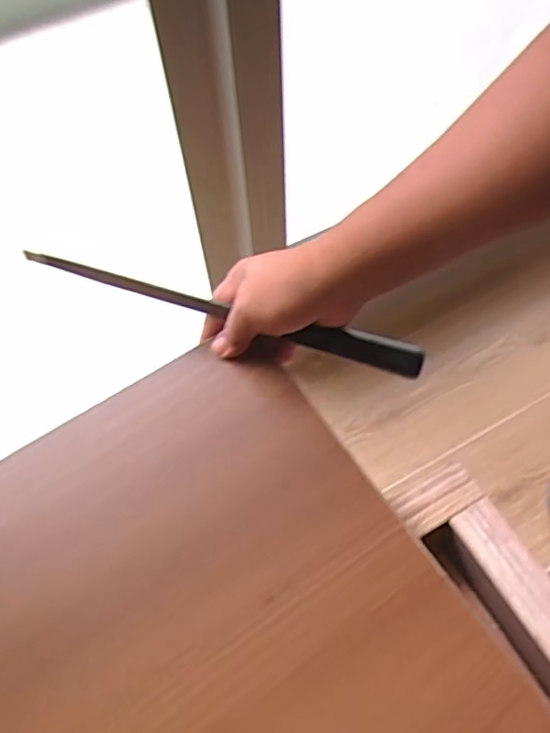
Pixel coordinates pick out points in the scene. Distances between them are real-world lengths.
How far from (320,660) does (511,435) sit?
58.2 cm

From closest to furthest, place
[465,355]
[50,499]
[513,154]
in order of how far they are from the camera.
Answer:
[513,154] < [50,499] < [465,355]

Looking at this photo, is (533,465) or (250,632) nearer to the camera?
(250,632)

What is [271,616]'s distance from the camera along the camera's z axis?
0.39 m

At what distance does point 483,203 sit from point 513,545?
24.2 cm

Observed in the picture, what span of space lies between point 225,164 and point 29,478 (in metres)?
0.36

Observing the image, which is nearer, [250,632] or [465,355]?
[250,632]

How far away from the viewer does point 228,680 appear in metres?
0.38

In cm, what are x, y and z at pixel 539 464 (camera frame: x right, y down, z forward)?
(37.8, 14.0, 83.0)

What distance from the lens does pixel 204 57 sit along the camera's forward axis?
498mm

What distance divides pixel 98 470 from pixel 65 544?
0.182 feet

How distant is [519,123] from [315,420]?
23.8 cm

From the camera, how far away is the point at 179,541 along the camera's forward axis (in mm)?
412

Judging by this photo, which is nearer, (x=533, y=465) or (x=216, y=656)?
(x=216, y=656)

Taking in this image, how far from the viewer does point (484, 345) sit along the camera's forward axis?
951 mm

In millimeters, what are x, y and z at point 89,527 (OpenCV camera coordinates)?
(-132, 115, 416)

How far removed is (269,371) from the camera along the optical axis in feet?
1.53

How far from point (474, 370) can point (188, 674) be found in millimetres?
698

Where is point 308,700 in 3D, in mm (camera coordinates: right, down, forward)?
(21, 212, 370)

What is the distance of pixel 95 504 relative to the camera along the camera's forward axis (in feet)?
1.38

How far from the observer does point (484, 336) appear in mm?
951

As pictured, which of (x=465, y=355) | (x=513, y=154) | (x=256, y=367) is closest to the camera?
(x=513, y=154)

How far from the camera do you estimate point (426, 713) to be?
0.36 m
